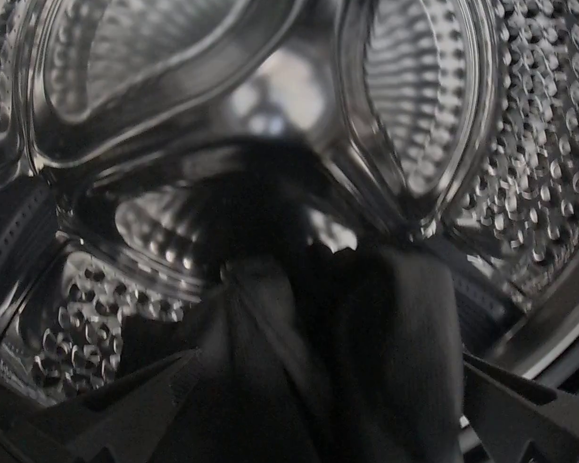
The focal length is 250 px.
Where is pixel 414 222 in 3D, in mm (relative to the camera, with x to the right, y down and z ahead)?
(158, -12, 288)

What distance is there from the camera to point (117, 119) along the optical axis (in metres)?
0.174

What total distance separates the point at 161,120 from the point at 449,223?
0.345m

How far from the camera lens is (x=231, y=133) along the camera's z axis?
0.191 metres

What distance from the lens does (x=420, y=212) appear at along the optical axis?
11.35 inches

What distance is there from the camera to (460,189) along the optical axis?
10.60 inches

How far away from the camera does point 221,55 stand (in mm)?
155

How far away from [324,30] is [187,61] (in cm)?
10.6

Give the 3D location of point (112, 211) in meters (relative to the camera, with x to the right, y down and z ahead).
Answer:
(-0.179, -0.019, 0.220)

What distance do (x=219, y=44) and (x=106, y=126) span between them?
4.68 inches

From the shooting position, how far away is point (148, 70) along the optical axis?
6.21 inches

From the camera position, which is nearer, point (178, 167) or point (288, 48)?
point (288, 48)

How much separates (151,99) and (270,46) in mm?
102

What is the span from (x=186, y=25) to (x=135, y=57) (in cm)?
4.8

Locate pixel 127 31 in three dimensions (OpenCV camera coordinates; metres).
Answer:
(-0.130, -0.153, 0.138)

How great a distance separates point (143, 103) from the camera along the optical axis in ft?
0.559

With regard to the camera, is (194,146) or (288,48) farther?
(194,146)

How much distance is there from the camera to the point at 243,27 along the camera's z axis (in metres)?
0.144

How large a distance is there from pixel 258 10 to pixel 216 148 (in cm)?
11.4

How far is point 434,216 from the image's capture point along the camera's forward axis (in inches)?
11.61
